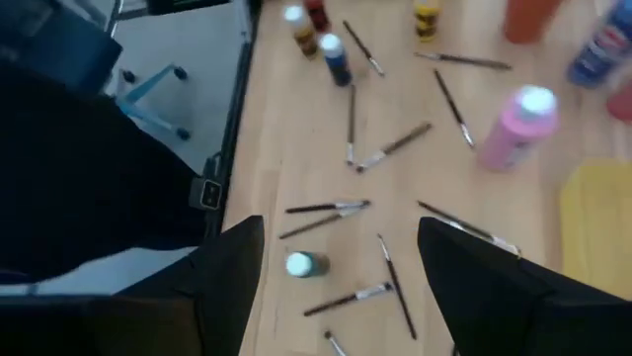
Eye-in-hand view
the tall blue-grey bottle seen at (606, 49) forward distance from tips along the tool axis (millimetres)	294
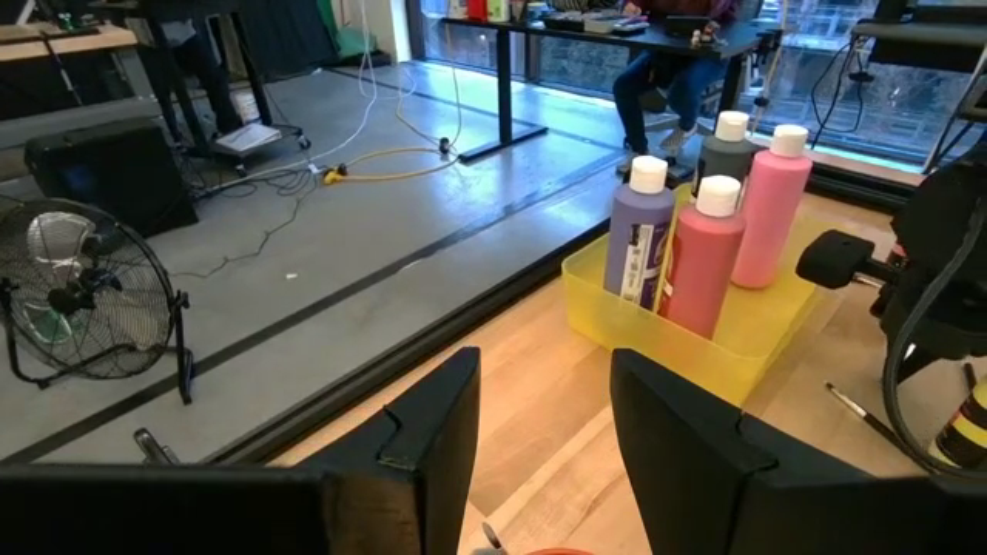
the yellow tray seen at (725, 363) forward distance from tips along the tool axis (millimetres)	227
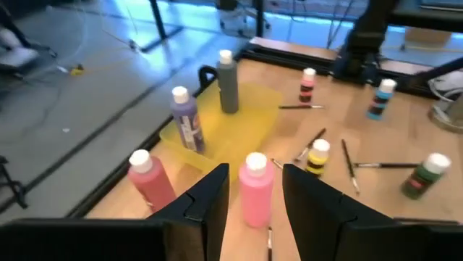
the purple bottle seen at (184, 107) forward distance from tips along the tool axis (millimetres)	333
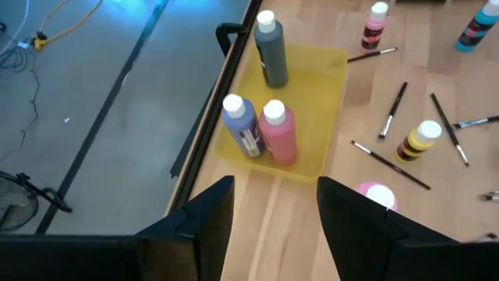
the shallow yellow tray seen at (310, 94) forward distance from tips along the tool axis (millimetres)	420
